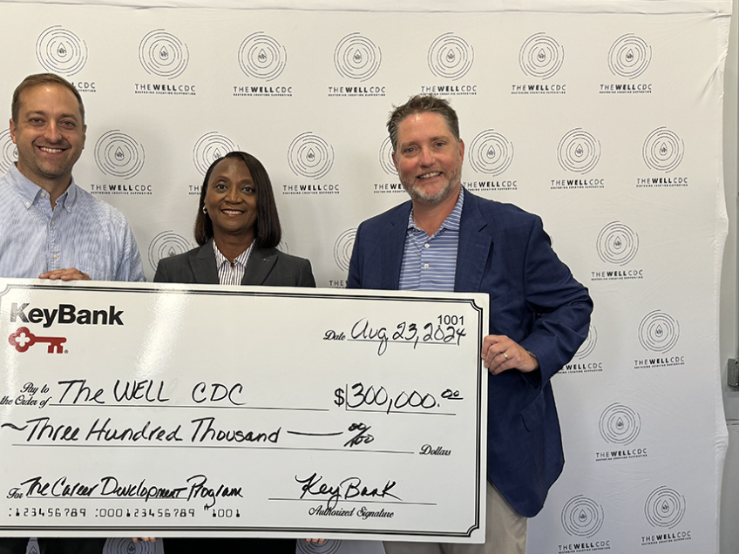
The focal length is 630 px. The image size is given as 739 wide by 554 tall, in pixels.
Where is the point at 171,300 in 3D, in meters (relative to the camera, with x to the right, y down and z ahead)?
(-0.49, 0.06, 1.54)

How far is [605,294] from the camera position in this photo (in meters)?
2.52

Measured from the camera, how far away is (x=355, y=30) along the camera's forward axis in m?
2.28

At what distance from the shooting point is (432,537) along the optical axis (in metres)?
1.60

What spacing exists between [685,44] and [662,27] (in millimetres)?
111

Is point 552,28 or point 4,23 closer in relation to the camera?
point 4,23

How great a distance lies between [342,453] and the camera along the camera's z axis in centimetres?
158

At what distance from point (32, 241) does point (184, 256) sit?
1.44ft

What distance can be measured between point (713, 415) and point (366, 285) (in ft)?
5.40

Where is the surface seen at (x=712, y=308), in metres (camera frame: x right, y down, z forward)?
(1.31, 0.12, 2.58)

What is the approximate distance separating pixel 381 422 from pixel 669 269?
1.52 m

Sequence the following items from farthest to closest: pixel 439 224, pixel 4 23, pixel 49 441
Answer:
1. pixel 4 23
2. pixel 439 224
3. pixel 49 441

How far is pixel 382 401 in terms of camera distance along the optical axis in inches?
62.7

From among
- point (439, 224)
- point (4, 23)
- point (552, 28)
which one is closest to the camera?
point (439, 224)

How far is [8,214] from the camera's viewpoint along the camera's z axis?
154 cm

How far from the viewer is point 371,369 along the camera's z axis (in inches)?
62.7

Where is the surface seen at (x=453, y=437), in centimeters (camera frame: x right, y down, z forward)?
(20, 40, 160)

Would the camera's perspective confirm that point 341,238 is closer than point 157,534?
No

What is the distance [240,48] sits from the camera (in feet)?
7.25

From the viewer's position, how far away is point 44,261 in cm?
157

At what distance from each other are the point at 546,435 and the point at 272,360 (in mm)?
746

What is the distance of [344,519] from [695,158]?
194 cm

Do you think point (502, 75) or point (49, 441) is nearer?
point (49, 441)
